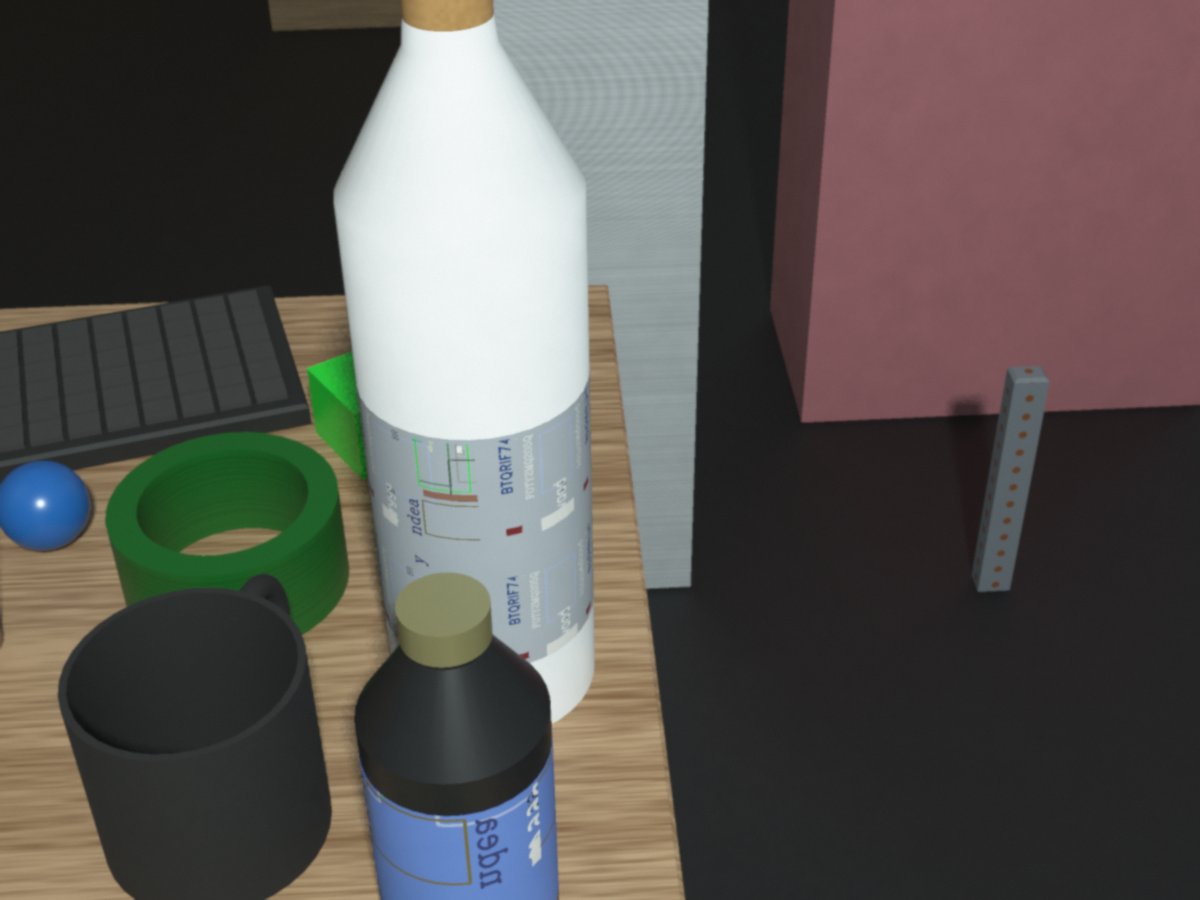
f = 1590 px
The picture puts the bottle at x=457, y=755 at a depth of 502 mm.
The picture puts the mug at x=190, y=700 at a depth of 641 mm.
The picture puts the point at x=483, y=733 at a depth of 504 mm.
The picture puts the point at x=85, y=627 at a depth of 718 mm.
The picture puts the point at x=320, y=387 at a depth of 804 mm.
